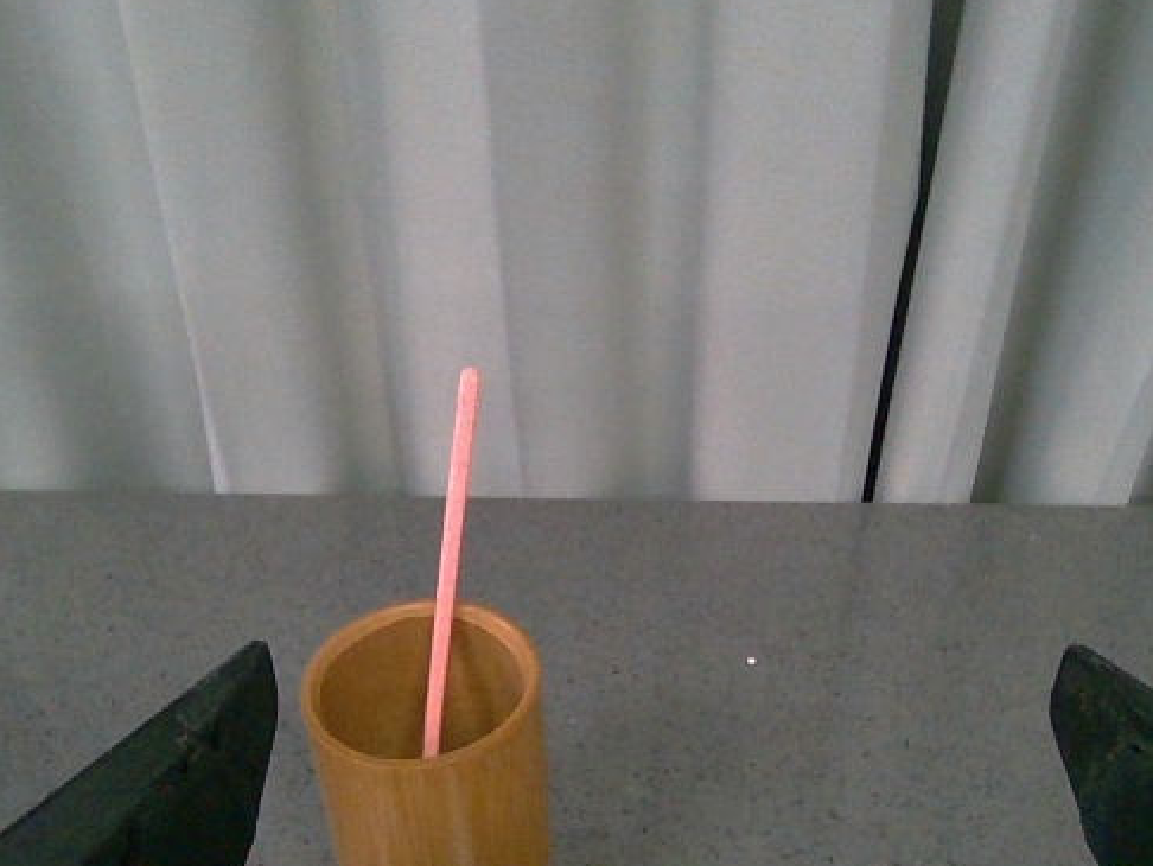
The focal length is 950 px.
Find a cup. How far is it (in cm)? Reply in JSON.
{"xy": [442, 838], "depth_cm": 29.9}
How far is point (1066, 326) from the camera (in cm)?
61.0
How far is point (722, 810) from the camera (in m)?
0.429
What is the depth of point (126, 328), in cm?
65.2
